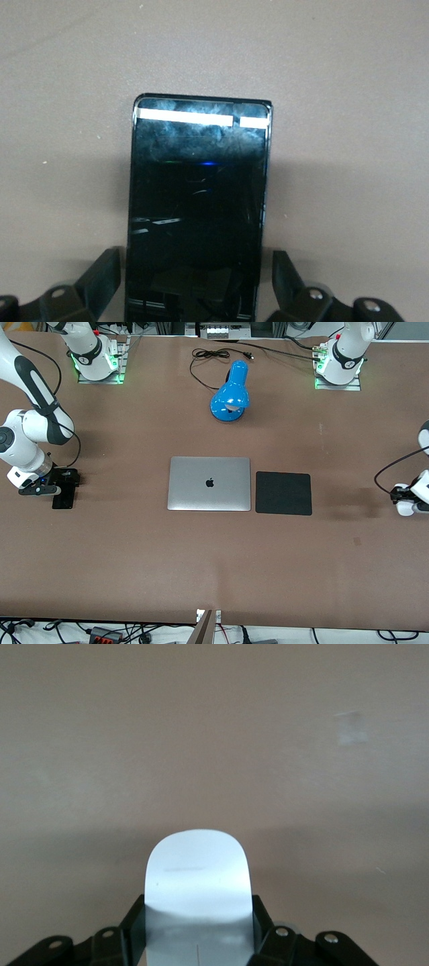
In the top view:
Prompt: how much to move the arm left or right and up or down so it lines up with the phone seen at [199, 215]
[1] right by 0.002 m, down by 0.036 m
[2] right by 0.002 m, up by 0.036 m
Response: 2

